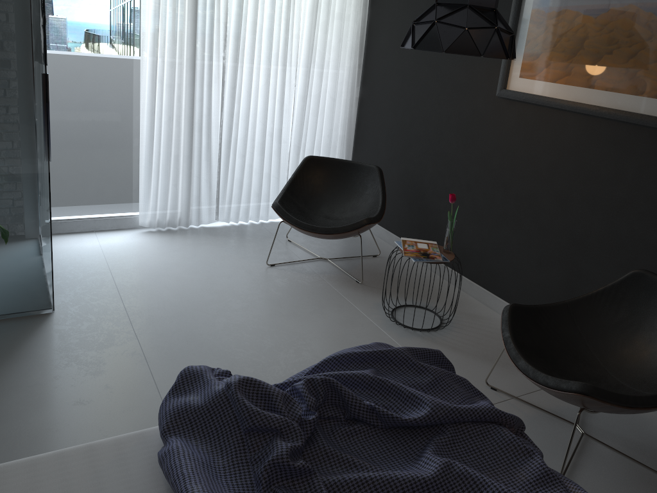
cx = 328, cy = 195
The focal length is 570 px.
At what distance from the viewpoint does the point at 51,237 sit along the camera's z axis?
2.97 meters

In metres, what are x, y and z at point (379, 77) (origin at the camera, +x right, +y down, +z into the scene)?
(0.42, -0.97, 4.66)

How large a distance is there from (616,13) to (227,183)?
2972 millimetres

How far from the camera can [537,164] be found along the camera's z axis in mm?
3305

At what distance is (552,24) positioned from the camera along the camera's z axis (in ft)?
10.4

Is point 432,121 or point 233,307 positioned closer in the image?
point 233,307

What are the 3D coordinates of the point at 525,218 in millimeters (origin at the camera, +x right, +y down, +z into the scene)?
(1181, 136, 3403)

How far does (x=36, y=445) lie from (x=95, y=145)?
8.05ft

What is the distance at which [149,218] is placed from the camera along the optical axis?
4.37m

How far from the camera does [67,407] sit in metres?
2.36

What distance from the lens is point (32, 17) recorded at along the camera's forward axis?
104 inches

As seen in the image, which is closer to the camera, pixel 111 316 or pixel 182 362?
pixel 182 362

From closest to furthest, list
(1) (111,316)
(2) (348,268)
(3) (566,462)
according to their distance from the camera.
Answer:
(3) (566,462) → (1) (111,316) → (2) (348,268)

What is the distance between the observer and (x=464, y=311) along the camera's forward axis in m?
3.61

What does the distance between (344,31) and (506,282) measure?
2447 mm

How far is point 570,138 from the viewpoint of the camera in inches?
122

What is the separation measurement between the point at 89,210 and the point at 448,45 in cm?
293

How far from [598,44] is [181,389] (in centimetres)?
259

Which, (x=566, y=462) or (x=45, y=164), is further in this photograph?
(x=45, y=164)

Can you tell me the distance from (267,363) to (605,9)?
2.47 m

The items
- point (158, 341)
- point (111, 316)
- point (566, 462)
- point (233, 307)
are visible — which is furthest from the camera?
point (233, 307)

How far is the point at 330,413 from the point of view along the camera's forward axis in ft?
5.32

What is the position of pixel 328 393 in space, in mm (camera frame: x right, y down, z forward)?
(1, 573, 1641)
